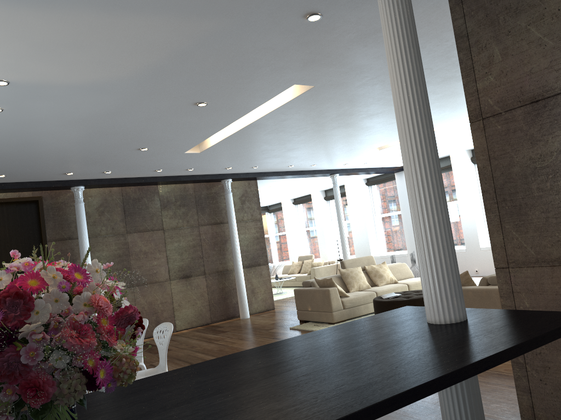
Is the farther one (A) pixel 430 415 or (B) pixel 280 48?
(B) pixel 280 48

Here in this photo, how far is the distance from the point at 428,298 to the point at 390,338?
308 millimetres

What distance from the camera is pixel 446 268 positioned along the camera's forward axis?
215 cm

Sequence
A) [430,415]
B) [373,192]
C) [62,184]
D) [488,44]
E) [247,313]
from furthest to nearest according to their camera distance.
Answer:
[373,192], [247,313], [62,184], [430,415], [488,44]

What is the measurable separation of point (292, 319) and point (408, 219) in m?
5.49

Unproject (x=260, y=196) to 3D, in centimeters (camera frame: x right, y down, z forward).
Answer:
(-63, -44, 1522)

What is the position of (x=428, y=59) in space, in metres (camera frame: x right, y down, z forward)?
(1.47, -1.49, 4.83)

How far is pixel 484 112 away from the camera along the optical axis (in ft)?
10.7

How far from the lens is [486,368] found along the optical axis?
1540 millimetres

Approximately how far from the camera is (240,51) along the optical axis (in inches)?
156

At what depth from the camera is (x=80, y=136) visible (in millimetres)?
5779

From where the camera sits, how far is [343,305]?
784cm

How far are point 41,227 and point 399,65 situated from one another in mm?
7786

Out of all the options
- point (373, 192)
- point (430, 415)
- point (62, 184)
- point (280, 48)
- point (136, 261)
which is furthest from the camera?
point (373, 192)

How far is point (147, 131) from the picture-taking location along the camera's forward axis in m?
5.98

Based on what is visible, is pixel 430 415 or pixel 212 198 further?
pixel 212 198

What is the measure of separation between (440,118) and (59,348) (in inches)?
289

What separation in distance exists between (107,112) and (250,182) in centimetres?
586

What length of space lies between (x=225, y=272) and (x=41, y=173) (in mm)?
4136

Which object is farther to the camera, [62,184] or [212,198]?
[212,198]

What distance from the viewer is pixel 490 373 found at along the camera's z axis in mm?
4284

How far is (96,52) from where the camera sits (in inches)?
143

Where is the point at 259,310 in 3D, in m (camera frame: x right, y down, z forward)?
(-0.45, 2.18, 10.46)
